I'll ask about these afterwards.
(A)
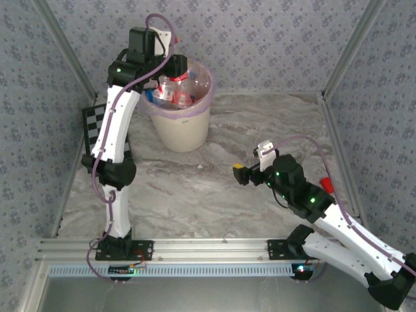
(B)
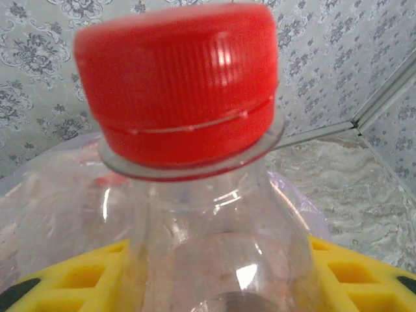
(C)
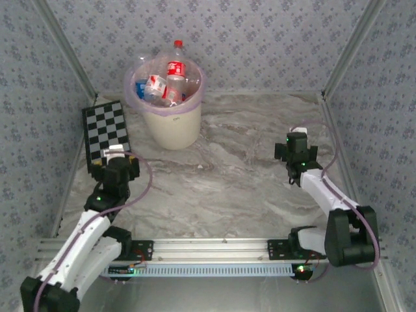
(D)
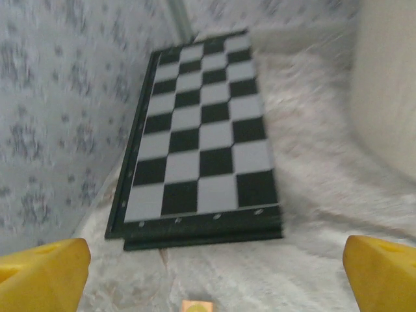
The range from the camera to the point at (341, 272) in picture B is 7 centimetres.
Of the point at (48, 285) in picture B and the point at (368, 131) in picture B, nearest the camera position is the point at (48, 285) in picture B.
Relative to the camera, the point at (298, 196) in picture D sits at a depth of 28 centimetres.
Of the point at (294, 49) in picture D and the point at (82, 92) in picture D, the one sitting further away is the point at (294, 49) in picture D.
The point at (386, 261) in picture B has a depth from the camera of 53 centimetres.
